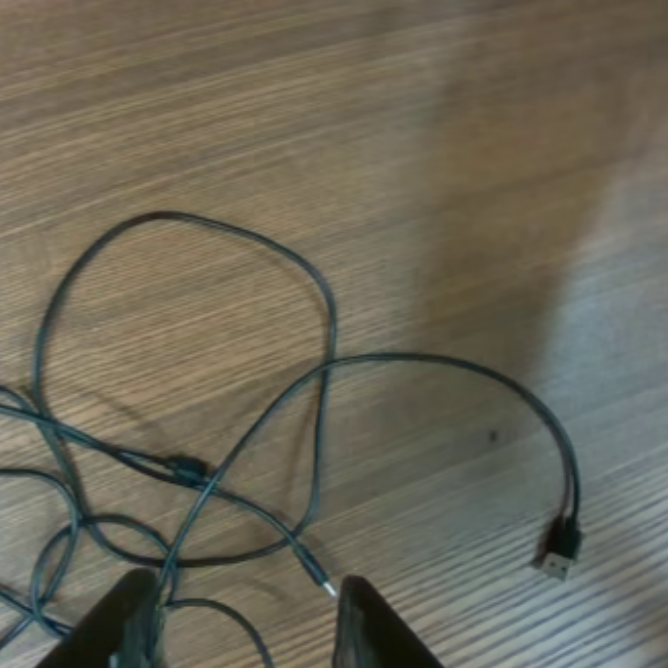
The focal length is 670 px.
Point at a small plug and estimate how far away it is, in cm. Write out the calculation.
Location: (566, 533)
Edge pixels: (554, 576), (570, 518)
Span in the image = √((570 - 554)² + (576 - 518)²) = 60 px
True span ≈ 3.3 cm
Depth = focal length × true span / span in the image = 670 × 3.3 / 60 = 36.9 cm
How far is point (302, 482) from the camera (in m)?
0.339
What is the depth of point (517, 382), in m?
0.369
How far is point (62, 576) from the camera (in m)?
0.310
